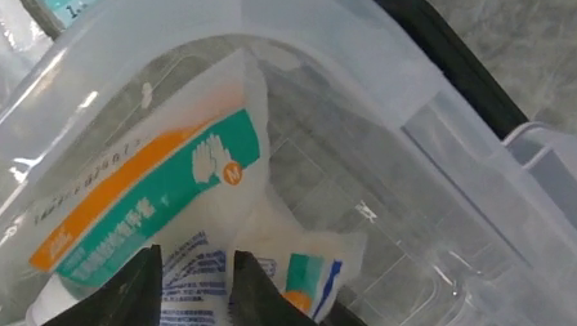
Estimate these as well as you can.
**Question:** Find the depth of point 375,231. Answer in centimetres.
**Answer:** Roughly 20.7 centimetres.

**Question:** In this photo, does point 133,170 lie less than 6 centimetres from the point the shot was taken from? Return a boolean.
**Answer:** False

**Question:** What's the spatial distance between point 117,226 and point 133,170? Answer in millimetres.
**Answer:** Roughly 16 millimetres.

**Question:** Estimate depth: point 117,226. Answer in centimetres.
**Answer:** Roughly 14.2 centimetres.

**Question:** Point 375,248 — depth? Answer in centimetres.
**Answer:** Roughly 20.9 centimetres.

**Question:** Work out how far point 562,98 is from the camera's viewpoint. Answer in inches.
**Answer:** Roughly 8.2 inches.

